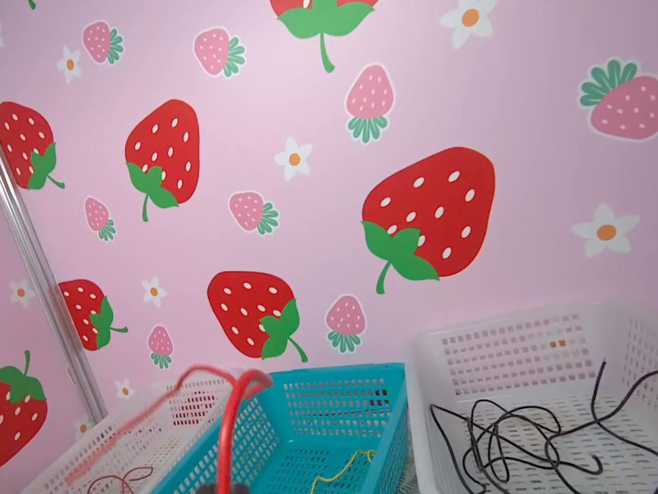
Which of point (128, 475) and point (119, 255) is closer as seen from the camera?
point (128, 475)

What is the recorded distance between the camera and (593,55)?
583 mm

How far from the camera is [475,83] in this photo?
2.000 ft

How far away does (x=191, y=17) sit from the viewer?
66.3cm

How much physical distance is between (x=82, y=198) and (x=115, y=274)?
0.169 m

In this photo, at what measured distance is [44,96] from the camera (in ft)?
2.452

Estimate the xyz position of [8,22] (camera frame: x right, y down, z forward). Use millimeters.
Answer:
(-656, -440, 730)

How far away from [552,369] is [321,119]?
457 mm

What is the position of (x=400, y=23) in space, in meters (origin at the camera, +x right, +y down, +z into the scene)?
(0.085, -0.280, 0.611)

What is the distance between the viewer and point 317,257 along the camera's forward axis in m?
0.702

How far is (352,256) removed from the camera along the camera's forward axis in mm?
690

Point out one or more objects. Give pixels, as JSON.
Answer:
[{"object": "red cable", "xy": [223, 459]}]

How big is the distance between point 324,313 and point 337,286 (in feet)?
0.175

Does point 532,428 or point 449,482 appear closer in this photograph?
point 449,482

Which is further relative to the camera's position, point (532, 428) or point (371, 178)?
point (371, 178)

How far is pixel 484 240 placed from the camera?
2.120 feet

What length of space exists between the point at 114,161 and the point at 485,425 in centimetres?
74.7

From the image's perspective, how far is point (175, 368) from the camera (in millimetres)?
813
